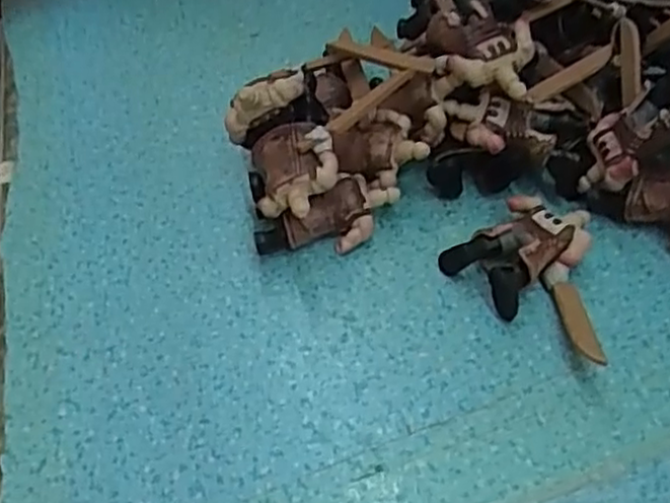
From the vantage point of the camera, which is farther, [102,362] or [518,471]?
[102,362]

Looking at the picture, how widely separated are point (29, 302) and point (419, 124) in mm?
174

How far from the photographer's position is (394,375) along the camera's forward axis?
26.2 cm

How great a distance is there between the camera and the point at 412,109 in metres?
0.31

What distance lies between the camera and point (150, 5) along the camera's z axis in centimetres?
45.0

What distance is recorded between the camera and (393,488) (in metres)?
0.23

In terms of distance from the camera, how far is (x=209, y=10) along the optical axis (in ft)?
1.44

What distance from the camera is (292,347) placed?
27.3cm

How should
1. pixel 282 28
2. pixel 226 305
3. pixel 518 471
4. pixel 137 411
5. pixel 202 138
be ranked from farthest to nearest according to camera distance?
pixel 282 28, pixel 202 138, pixel 226 305, pixel 137 411, pixel 518 471

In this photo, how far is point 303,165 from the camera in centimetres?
28.6

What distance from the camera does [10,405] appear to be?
26.4 centimetres

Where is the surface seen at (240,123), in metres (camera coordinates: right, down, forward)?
(-0.038, -0.051, 0.297)

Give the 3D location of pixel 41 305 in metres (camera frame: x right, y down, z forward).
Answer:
(-0.116, 0.021, 0.294)

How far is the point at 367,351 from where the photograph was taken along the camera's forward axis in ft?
0.89

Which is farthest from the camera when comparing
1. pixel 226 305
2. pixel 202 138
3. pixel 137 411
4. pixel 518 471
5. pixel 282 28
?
pixel 282 28

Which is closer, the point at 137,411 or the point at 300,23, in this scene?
the point at 137,411

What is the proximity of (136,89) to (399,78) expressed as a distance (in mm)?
160

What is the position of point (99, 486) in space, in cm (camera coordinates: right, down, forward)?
(-7.6, 7.6, 24.1)

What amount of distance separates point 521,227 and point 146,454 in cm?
15.6

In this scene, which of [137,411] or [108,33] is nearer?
[137,411]

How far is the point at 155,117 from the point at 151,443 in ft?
0.60

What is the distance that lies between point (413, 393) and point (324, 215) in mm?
82

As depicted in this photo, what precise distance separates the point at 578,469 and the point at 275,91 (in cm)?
17.5
